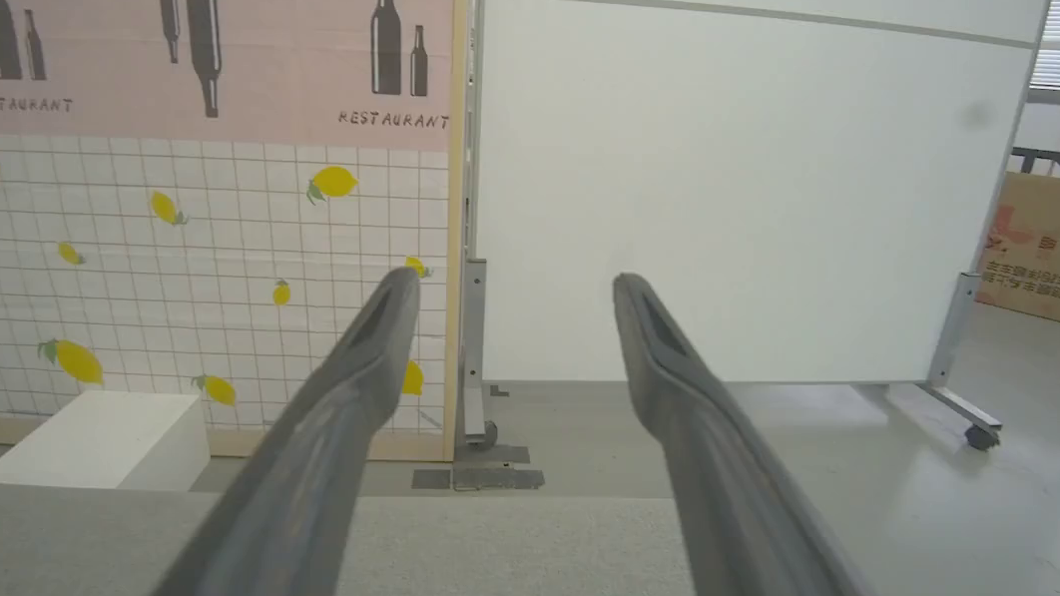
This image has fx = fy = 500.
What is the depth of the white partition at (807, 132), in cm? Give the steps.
Physical size ≈ 113.7 cm
Edges: (481, 132), (1014, 132)
Size in pixels = 1014 - 481 = 533 px
Distance = focal length · physical size / size in pixels = 500 · 113.7 / 533 = 106.7 cm
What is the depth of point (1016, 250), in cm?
171.2
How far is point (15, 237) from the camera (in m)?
0.817
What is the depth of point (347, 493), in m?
0.070
